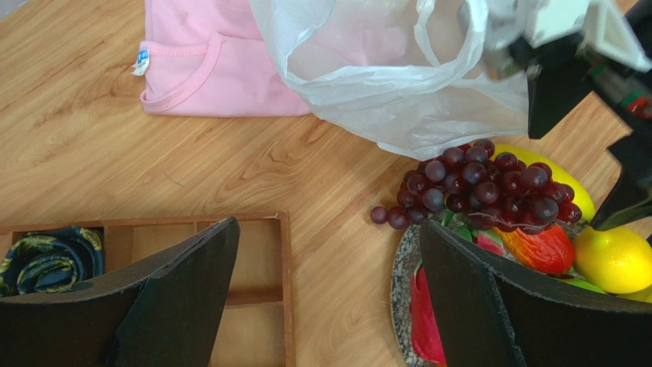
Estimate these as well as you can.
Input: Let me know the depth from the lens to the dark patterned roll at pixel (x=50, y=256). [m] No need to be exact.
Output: about 0.30 m
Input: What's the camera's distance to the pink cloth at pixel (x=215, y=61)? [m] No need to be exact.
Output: about 0.37 m
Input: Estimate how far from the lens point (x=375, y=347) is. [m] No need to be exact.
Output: about 0.36 m
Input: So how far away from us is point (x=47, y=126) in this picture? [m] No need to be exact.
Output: about 0.37 m
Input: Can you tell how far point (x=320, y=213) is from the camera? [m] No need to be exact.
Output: about 0.38 m
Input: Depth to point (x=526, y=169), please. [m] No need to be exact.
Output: about 0.28 m
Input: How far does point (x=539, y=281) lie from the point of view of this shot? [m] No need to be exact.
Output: about 0.08 m
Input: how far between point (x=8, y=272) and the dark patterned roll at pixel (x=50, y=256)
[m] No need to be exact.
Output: about 0.03 m
